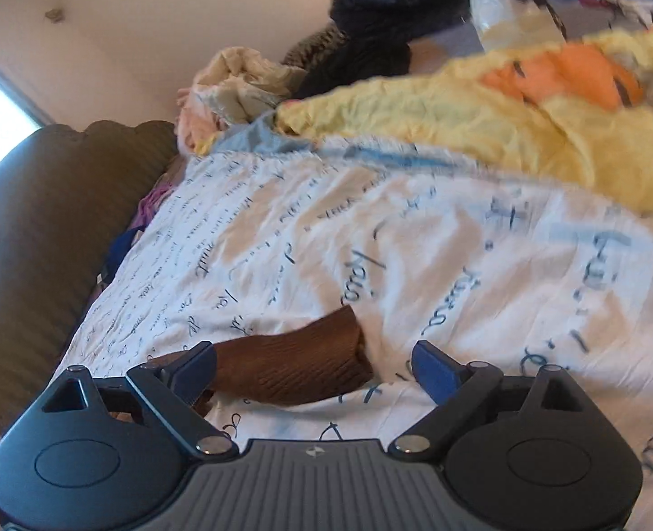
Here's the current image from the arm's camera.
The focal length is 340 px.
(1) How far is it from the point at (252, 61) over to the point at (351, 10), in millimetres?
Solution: 287 mm
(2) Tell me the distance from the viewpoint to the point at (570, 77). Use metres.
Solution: 0.176 m
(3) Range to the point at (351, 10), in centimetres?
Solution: 60.5 cm
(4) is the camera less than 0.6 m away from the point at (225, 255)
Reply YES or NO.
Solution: YES
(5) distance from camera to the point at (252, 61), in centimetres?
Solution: 73.7 cm
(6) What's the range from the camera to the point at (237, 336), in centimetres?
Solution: 24.4 cm
